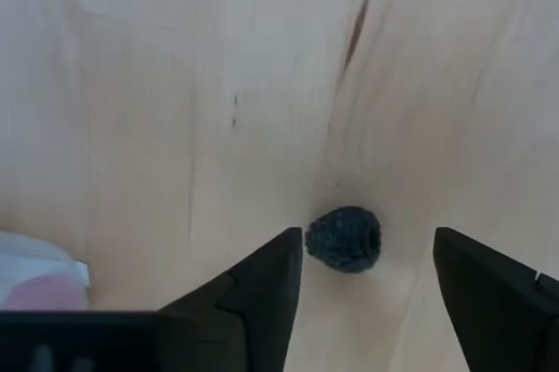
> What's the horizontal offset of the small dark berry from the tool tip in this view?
0.4 centimetres to the left
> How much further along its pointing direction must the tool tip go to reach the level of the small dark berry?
0.8 centimetres
